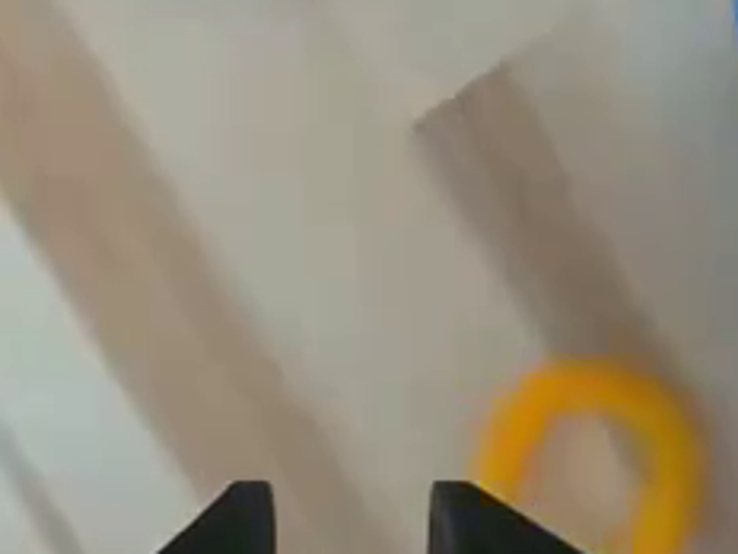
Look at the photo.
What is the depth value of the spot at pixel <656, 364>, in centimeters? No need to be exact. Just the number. 22
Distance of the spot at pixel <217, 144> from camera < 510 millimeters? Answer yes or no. yes
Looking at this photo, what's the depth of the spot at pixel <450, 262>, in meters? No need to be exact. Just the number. 0.22
